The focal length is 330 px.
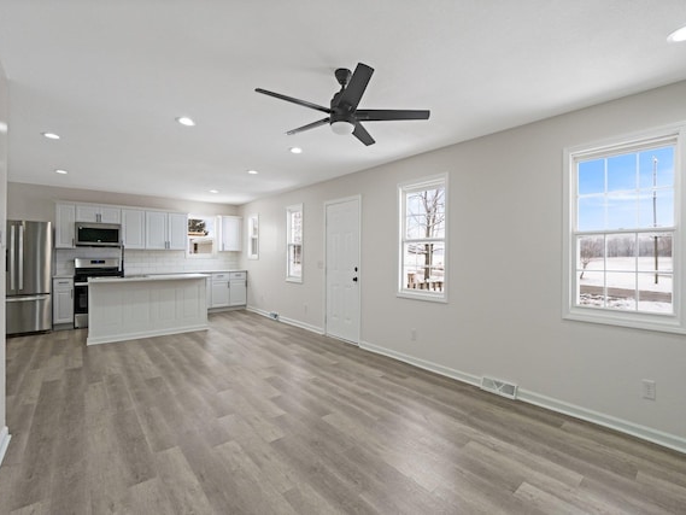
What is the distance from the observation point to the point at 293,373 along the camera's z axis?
12.4 feet

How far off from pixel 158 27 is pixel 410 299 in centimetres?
349

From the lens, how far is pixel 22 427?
2645 millimetres

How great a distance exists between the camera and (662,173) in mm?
2428

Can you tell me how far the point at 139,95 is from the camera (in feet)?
8.94

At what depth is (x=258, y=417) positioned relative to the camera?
2.77 m

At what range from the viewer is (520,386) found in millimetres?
3090

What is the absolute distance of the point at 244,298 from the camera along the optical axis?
8.06 metres

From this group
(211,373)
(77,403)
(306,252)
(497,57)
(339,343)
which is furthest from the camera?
(306,252)

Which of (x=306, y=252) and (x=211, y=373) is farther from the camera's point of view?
(x=306, y=252)

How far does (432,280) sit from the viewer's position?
4.10 m

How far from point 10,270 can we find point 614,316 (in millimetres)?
8023

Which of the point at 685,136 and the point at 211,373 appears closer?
the point at 685,136

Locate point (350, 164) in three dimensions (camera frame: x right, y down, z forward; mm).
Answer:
(112, -1310, 4652)

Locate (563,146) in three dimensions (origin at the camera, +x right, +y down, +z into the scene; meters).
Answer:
(1.96, -0.98, 2.83)

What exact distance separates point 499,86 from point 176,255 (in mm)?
7402

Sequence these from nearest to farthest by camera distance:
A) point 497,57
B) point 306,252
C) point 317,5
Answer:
point 317,5
point 497,57
point 306,252

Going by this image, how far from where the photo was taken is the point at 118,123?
10.8 feet

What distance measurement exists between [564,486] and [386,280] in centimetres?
291

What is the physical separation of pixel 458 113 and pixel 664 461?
2988mm

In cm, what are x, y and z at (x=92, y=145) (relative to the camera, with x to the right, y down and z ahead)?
(-292, -131, 399)

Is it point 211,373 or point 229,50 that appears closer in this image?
point 229,50

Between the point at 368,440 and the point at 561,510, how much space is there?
1206 millimetres
